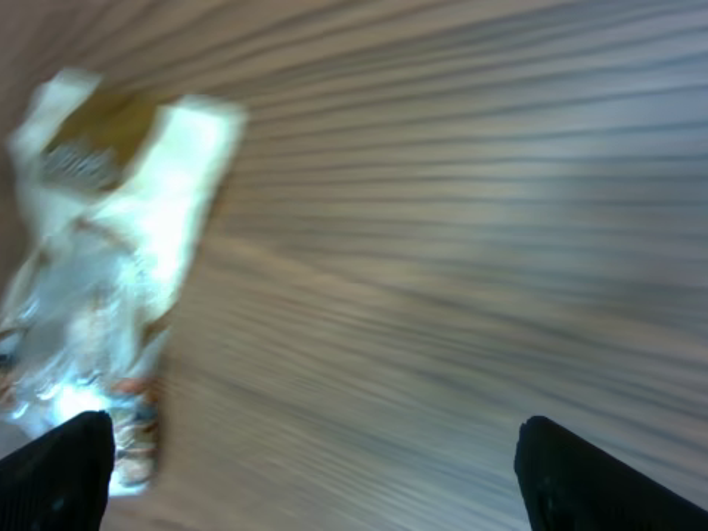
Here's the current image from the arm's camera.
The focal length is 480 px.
In the actual world, the spot at pixel (236, 154) is how far from the spot at pixel (282, 455)?
A) 234 mm
B) 147 mm
C) 372 mm
B)
Is distance camera to the spot at pixel (233, 33) smaller than 100 mm?
A) Yes
B) No
B)
Of the spot at pixel (316, 183) and the spot at pixel (654, 232), which one is farther from the camera?
A) the spot at pixel (654, 232)
B) the spot at pixel (316, 183)
B)
The spot at pixel (236, 154) — depth?
A) 1569 mm
B) 824 mm
C) 227 mm
D) 432 mm
C)
Between the spot at pixel (53, 494) and the spot at pixel (258, 109), which is at greater depth?
A) the spot at pixel (53, 494)
B) the spot at pixel (258, 109)
B)
Estimate depth: the spot at pixel (282, 455).
A) 123 mm
B) 230 mm
C) 431 mm
D) 66 mm
B)
